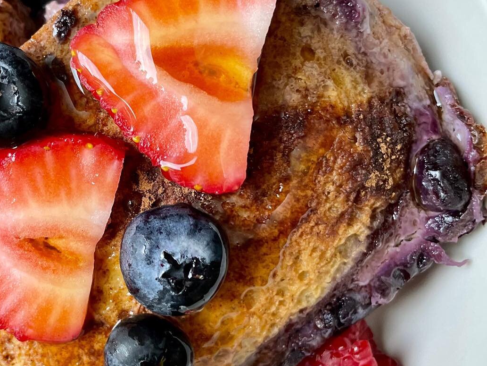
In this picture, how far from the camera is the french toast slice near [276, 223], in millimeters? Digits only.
159
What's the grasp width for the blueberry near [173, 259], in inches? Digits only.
0.6
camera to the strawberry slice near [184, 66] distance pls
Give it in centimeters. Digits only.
15.1
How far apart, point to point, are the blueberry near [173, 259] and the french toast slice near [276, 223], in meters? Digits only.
0.022
